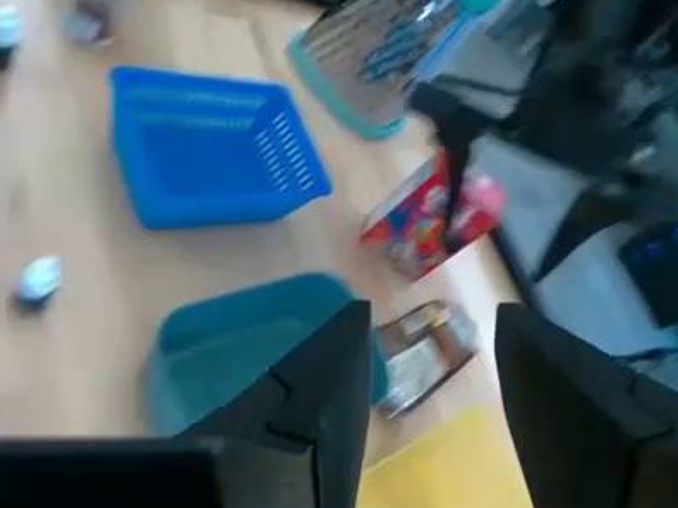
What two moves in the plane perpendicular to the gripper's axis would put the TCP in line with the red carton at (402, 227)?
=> right: 0.3 cm, down: 11.9 cm
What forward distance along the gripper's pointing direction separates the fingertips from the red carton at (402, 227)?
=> around 38.1 cm
